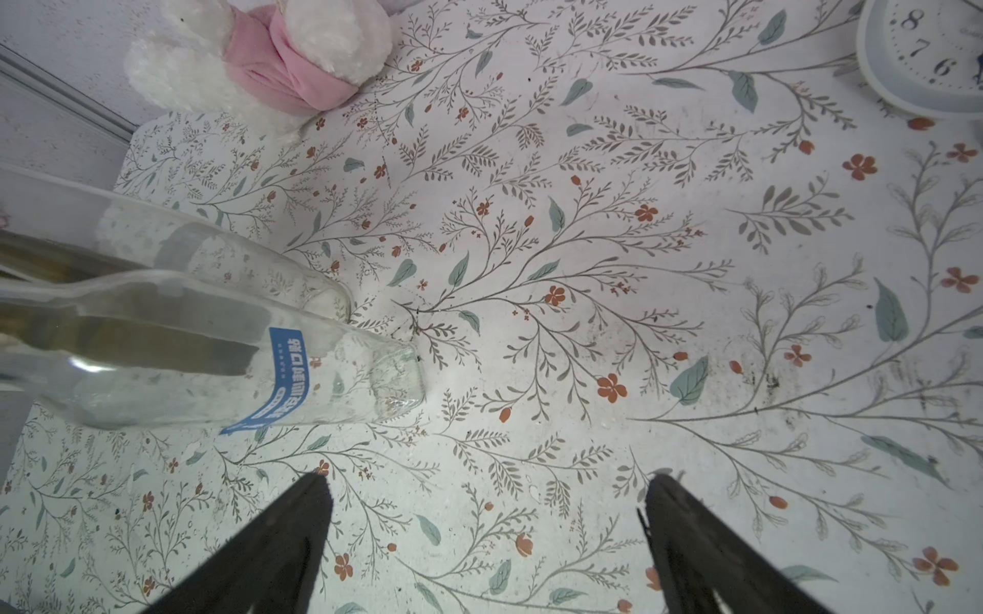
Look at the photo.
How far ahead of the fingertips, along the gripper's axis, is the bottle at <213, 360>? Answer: Estimated 0.06 meters.
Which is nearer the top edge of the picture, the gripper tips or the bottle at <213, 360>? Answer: The bottle at <213, 360> is closer to the top edge than the gripper tips.
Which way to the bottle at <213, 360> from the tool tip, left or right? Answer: Looks like left.
